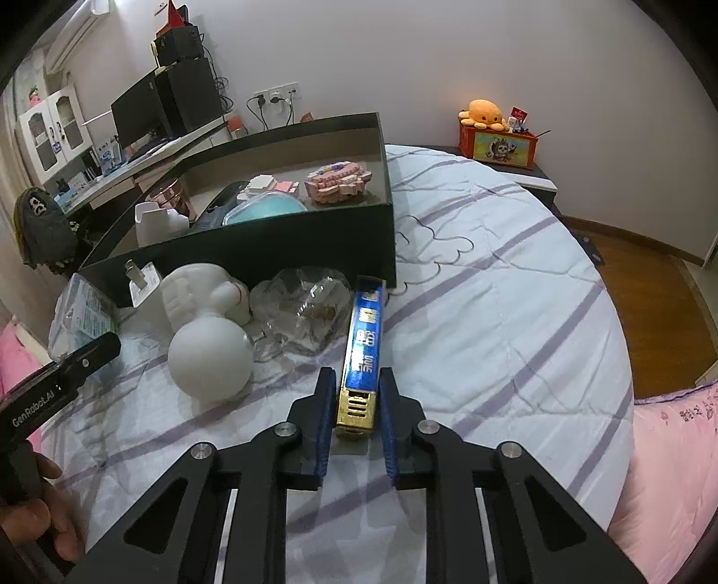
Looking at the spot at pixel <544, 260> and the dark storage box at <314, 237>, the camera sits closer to the dark storage box at <314, 237>.
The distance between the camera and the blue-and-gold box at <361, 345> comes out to 4.6 inches.
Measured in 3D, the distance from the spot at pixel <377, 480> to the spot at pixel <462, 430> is 1.6 inches.
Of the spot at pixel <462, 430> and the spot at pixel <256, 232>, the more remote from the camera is the spot at pixel <256, 232>.
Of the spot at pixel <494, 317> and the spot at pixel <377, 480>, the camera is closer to the spot at pixel <377, 480>.
